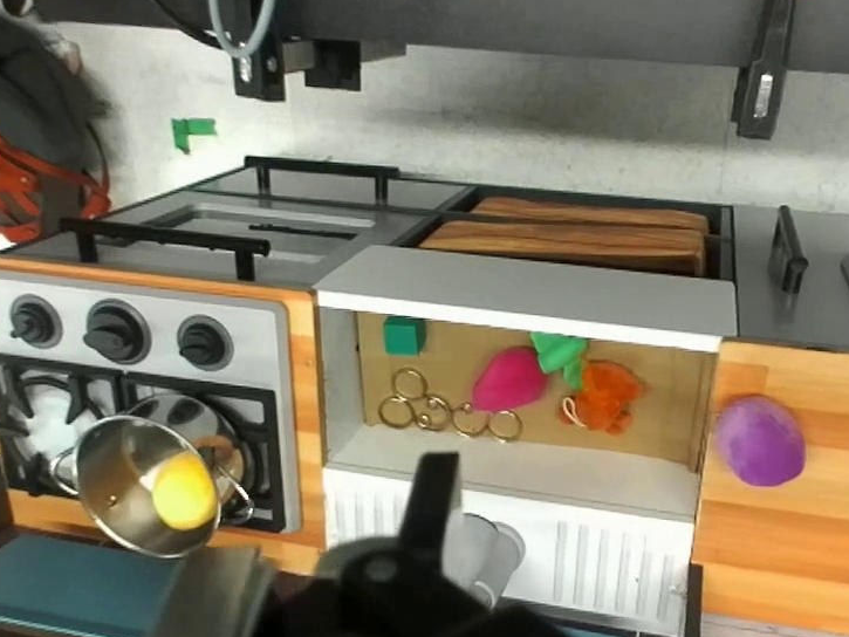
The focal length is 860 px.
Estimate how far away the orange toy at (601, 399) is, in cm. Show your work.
True size ≈ 6.4 cm
Edges: (589, 429), (617, 364)
Size in pixels = √((617 − 589)² + (429 − 364)²) = 71 px
Depth = focal length × true size / size in pixels = 860 × 6.4 / 71 = 77.5 cm
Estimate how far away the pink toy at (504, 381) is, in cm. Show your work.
True size ≈ 6.6 cm
Edges: (472, 394), (539, 368)
Size in pixels = √((539 − 472)² + (394 − 368)²) = 72 px
Depth = focal length × true size / size in pixels = 860 × 6.6 / 72 = 78.8 cm
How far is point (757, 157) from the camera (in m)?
1.136
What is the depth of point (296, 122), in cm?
125.9
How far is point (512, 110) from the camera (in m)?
1.181
